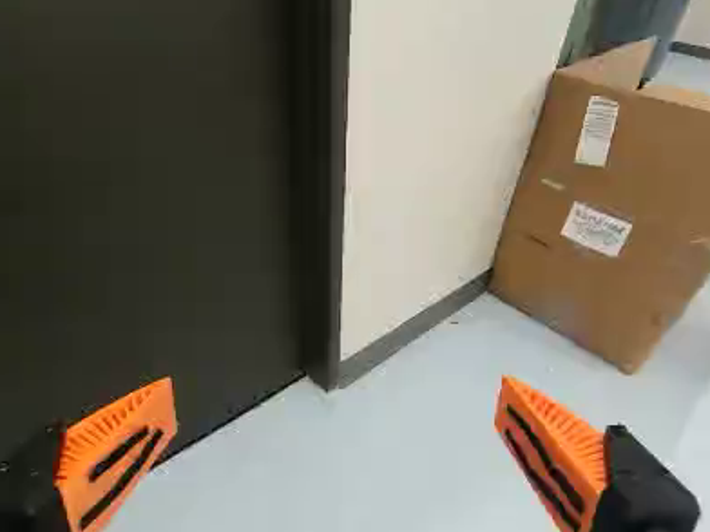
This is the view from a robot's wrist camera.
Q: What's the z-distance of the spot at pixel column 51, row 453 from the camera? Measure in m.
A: 0.120 metres.
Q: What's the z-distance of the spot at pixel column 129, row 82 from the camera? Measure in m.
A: 0.555 metres.
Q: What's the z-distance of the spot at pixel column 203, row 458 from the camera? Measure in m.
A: 0.913 metres.
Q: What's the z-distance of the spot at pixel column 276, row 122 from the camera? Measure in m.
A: 0.729 metres.
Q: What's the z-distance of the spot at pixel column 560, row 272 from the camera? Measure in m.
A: 1.229 metres.
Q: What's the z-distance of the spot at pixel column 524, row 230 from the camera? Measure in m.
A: 1.272 metres.
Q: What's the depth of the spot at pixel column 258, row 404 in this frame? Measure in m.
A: 1.039 metres.
